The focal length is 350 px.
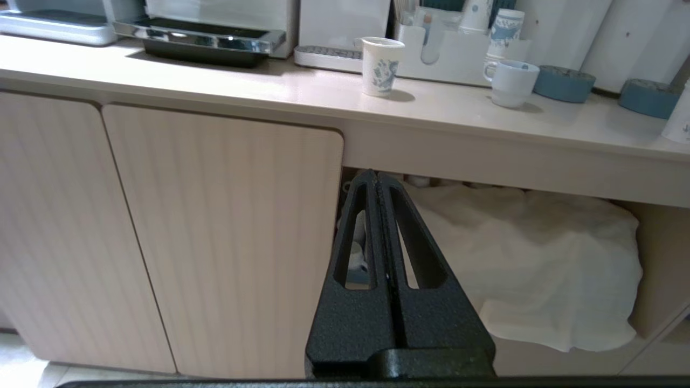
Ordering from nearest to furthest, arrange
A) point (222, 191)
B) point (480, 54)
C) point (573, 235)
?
point (222, 191) < point (480, 54) < point (573, 235)

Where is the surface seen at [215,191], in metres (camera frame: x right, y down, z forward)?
(-0.241, -0.011, 0.653)

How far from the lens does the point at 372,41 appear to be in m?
0.632

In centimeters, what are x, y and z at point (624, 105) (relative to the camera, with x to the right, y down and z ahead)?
(61.8, -20.2, 78.3)

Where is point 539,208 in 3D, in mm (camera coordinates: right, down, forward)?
(500, 31, 914)

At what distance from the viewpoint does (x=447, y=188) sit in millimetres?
925

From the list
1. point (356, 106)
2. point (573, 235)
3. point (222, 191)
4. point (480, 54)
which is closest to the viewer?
point (356, 106)

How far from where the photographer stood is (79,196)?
676 millimetres

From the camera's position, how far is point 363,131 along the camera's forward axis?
588 millimetres

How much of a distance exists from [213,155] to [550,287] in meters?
0.819

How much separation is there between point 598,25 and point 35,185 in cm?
123.0

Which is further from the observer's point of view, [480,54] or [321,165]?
[480,54]

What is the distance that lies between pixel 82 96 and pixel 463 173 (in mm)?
652

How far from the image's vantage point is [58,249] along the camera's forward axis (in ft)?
2.500

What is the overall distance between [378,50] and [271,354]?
2.611 ft

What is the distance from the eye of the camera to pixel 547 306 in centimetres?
85.9

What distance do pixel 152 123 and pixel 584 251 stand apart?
0.961 m

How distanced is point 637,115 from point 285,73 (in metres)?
0.738

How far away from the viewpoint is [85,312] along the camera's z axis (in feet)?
2.892

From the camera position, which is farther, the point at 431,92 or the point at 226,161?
the point at 431,92

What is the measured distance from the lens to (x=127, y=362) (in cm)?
100.5

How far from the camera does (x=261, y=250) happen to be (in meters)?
0.730

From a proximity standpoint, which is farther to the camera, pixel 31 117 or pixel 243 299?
pixel 243 299
